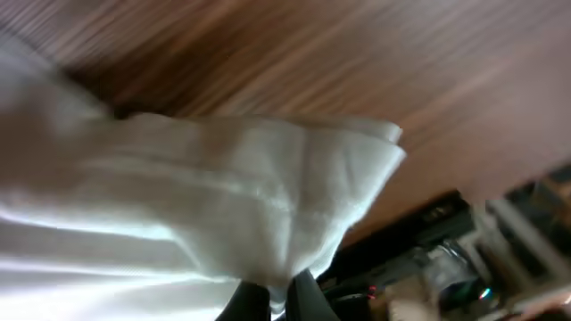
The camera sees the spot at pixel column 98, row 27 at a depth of 9.6 centimetres.
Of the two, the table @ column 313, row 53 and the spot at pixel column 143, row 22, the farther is the table @ column 313, row 53.
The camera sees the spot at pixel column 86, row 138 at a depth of 10.9 centimetres.
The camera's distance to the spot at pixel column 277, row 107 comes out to 13.6 centimetres.
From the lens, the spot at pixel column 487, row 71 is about 15.2 centimetres away.
